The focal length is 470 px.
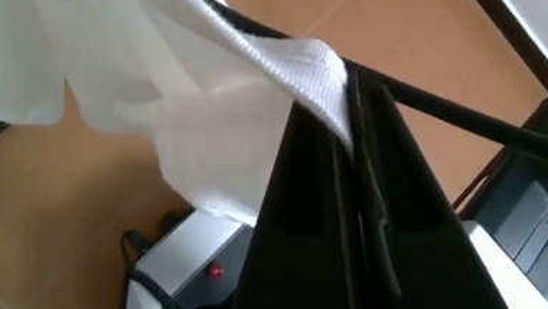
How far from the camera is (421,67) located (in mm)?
1537

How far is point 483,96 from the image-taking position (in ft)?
5.279

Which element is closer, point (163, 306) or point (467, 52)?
point (163, 306)

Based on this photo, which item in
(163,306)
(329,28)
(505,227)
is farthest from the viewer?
(329,28)

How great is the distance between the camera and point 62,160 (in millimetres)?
1176

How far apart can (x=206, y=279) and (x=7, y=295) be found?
1.539 feet

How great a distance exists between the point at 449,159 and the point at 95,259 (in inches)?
42.35

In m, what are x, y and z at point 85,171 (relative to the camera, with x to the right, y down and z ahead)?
(-0.459, 0.037, 1.191)

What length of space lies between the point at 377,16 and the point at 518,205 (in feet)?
3.809

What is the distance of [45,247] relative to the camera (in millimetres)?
1155

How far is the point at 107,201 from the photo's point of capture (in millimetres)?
1202

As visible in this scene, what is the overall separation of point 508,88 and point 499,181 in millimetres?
1367

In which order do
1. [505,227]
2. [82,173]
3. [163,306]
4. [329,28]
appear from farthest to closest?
1. [329,28]
2. [82,173]
3. [163,306]
4. [505,227]

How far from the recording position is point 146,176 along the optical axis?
1235 millimetres

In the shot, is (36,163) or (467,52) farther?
(467,52)

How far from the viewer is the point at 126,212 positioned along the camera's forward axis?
1213 mm

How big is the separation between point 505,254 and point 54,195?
103.4 centimetres

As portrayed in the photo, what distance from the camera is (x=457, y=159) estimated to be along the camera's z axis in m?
1.517

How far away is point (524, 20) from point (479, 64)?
210mm

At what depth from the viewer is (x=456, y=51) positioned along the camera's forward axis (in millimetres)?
1591

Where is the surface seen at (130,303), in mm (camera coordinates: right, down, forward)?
(-274, 285, 953)

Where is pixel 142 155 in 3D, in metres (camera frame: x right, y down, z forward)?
(-0.336, -0.002, 1.234)
